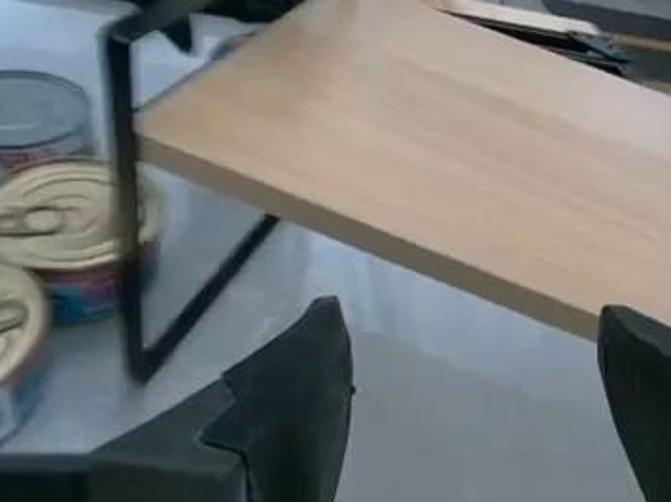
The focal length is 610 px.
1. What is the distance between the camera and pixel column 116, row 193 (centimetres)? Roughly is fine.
23 cm
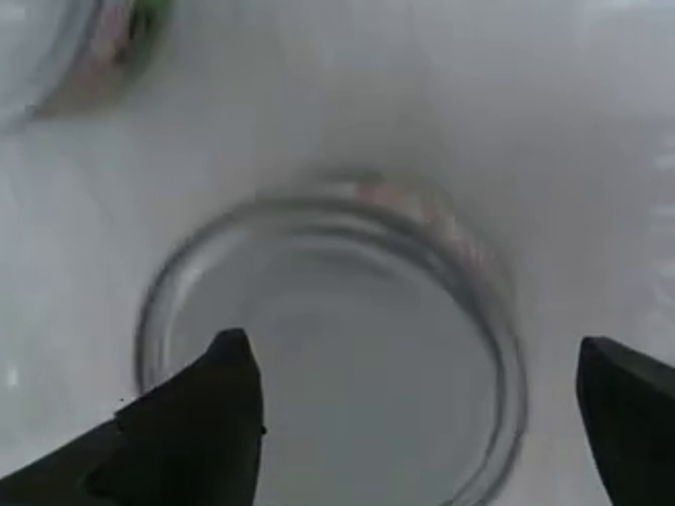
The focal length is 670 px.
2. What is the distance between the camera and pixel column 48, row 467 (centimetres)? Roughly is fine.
7 cm
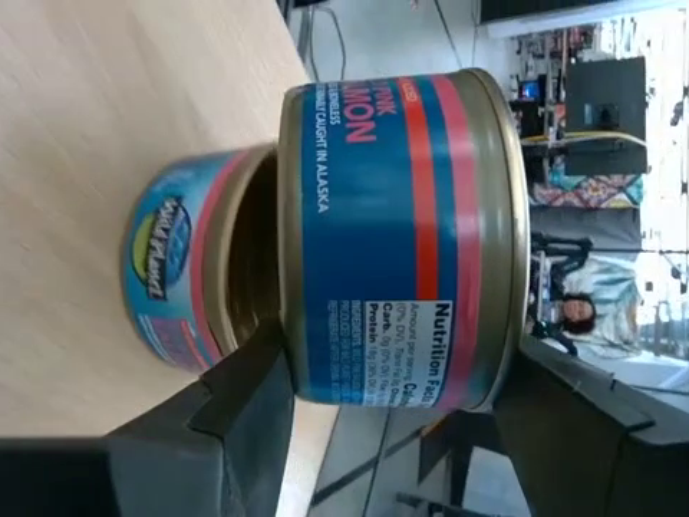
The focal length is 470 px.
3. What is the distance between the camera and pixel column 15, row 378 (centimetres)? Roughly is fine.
11 cm
